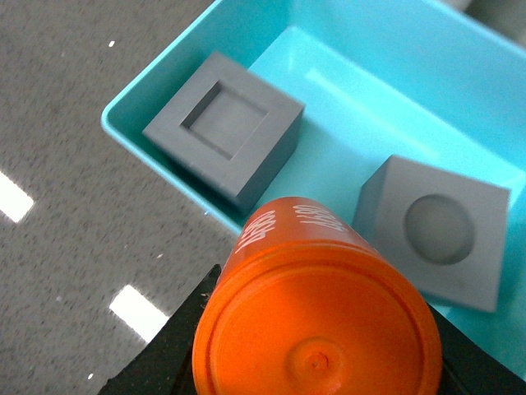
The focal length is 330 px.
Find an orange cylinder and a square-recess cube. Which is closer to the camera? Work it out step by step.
Orange cylinder: at (309, 314), depth ≈ 6.0 cm
Square-recess cube: at (228, 127), depth ≈ 26.3 cm
Comparison: 6.0 < 26.3
Closer: orange cylinder
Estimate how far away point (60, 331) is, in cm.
29.1
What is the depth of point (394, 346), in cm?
6.0
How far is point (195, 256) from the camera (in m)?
0.31
